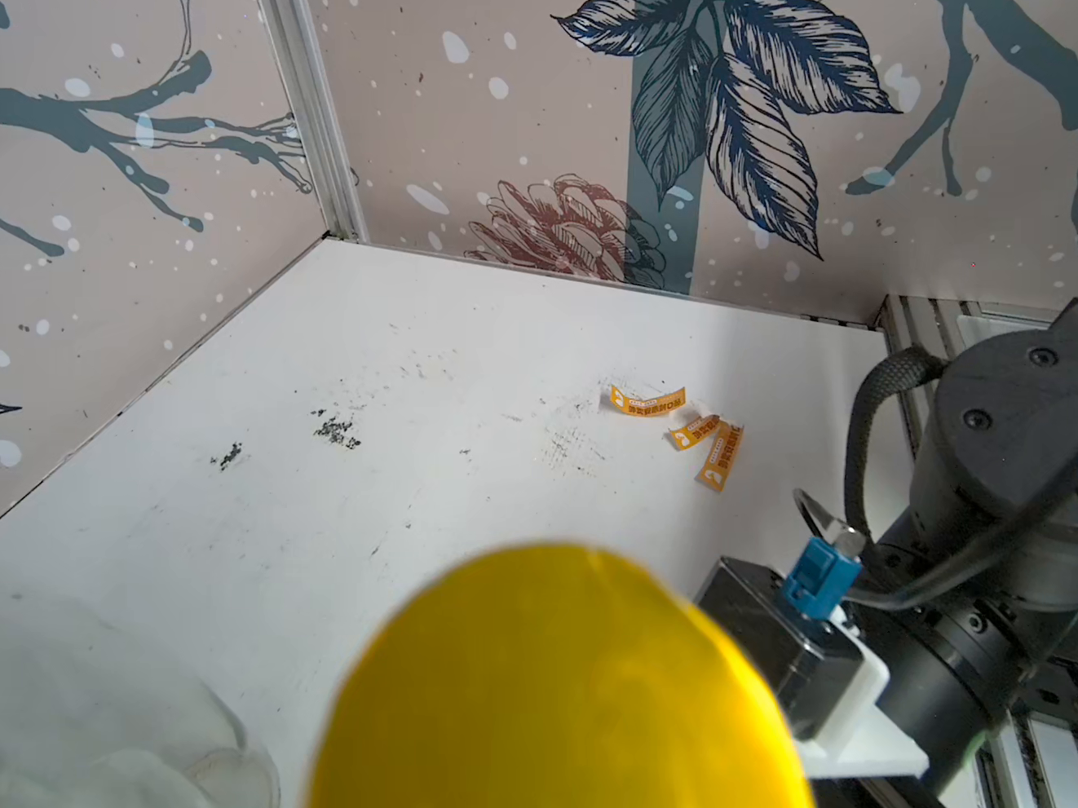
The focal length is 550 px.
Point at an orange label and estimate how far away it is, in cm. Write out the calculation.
Pixel: (639, 408)
Endpoints: (611, 400), (685, 402)
Span in the image = √((685 - 611)² + (402 - 400)²) = 74 px
Real span ≈ 6.7 cm
Depth = focal length × real span / span in the image = 550 × 6.7 / 74 = 49.8 cm
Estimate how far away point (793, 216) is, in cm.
60.5
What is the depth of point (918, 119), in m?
0.509
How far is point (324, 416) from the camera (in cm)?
52.5
